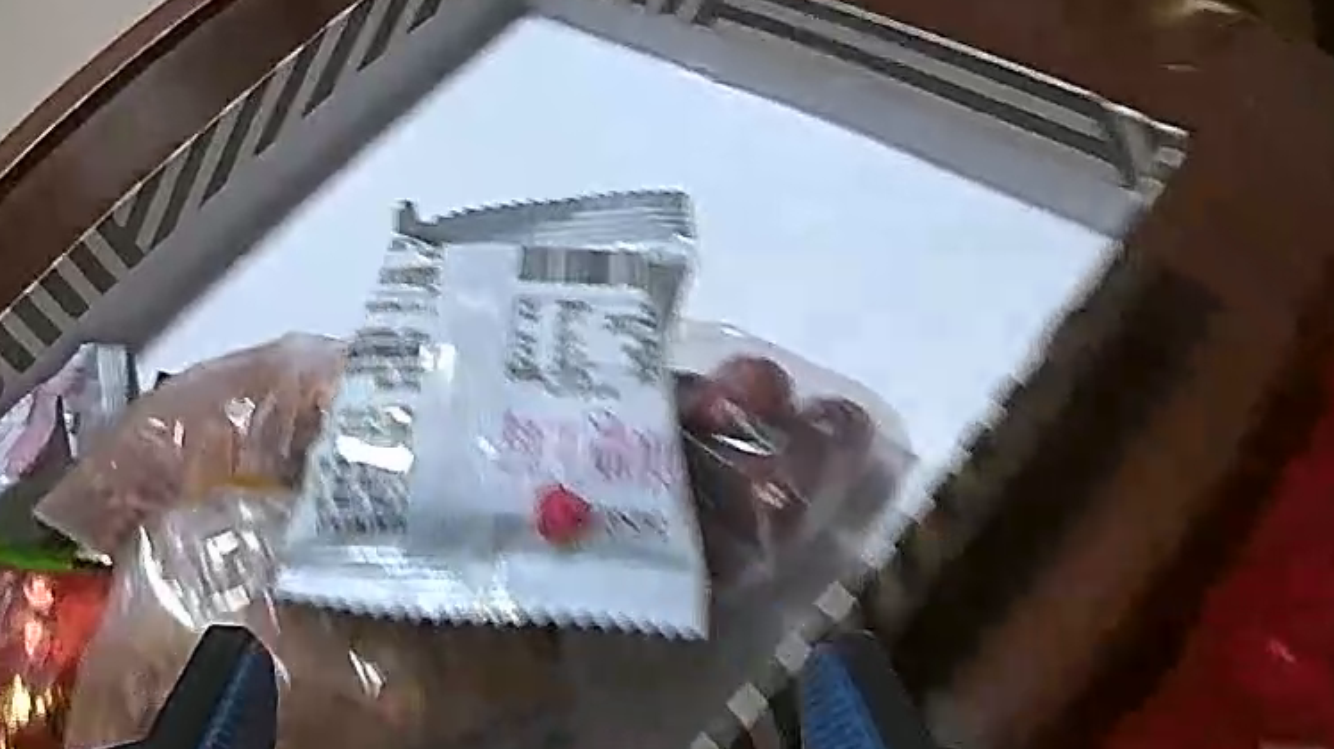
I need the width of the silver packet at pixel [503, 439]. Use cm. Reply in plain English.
The width of the silver packet at pixel [503, 439] is 5.3cm.

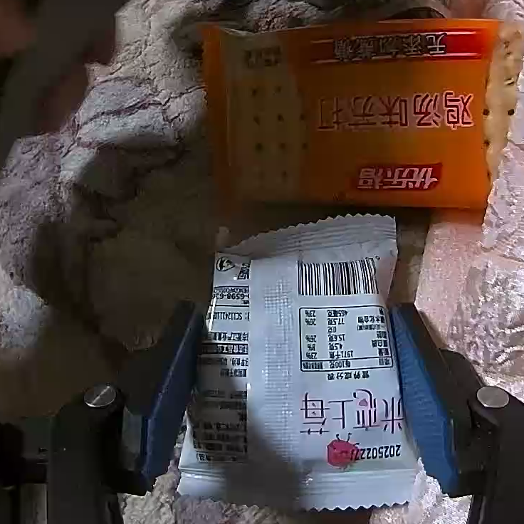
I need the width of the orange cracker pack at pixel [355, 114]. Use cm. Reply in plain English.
The width of the orange cracker pack at pixel [355, 114] is 5.5cm.

